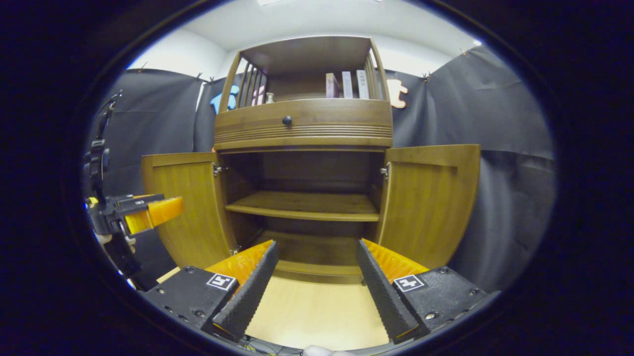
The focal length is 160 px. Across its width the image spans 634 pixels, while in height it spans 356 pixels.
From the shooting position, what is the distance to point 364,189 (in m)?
0.817

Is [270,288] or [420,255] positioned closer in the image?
[420,255]

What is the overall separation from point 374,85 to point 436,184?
50.3cm

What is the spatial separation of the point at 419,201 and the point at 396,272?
0.700ft

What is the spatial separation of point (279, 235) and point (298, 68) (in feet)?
3.582

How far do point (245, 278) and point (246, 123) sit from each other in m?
0.474

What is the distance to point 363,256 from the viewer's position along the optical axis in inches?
4.81

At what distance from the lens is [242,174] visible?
653 millimetres

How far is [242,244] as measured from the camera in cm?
61.6

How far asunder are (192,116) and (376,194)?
128.4 centimetres

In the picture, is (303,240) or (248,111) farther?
(303,240)

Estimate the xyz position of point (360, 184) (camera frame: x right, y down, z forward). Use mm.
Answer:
(225, 14, 817)

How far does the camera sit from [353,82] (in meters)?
0.633

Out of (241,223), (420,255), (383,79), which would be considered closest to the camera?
(420,255)

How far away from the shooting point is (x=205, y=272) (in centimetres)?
6.6

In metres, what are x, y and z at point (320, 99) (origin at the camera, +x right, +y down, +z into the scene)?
(0.008, -0.261, 0.387)

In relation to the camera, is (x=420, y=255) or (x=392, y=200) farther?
(x=392, y=200)

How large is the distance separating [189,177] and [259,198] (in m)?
0.329

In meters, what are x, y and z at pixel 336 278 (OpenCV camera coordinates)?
(0.078, 0.473, 0.564)

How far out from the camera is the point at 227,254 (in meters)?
0.500

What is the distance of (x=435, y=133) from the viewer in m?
0.857

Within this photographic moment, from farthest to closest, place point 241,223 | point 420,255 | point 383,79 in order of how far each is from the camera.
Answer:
1. point 241,223
2. point 383,79
3. point 420,255

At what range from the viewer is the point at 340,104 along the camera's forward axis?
38.2 centimetres
